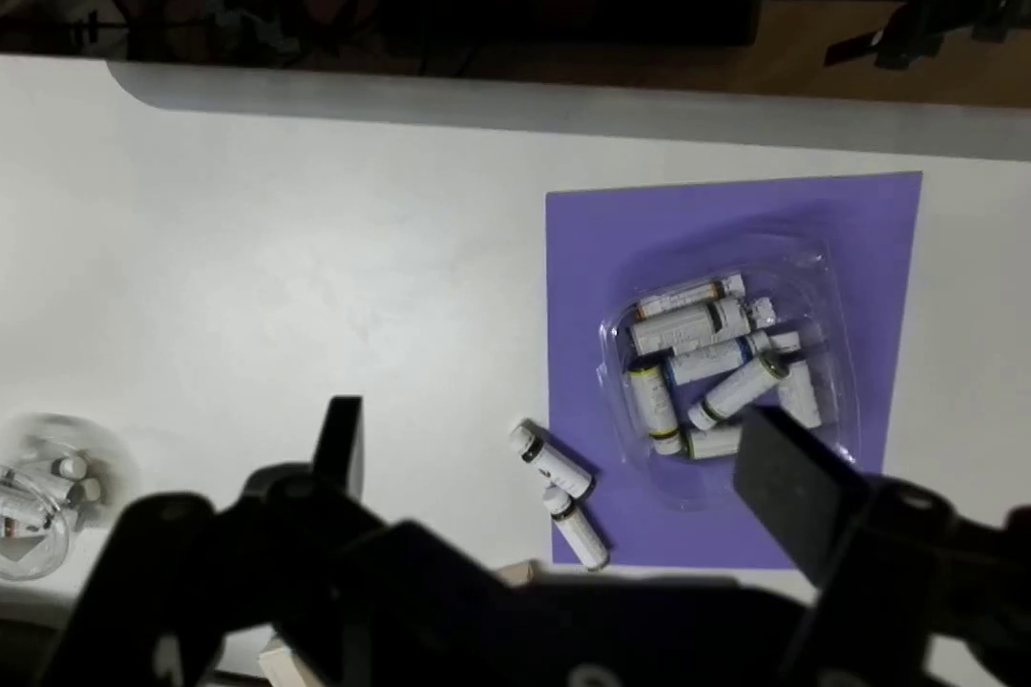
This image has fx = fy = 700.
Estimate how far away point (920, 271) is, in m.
0.51
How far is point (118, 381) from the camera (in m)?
0.64
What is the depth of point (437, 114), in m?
0.53
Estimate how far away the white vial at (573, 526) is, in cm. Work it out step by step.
True size ≈ 8.3 cm
Edge pixels: (548, 488), (602, 568)
Size in pixels = sqrt((602 - 548)^2 + (568 - 488)^2) = 97 px
Depth = focal length * true size / size in pixels = 700 * 8.3 / 97 = 59.9 cm
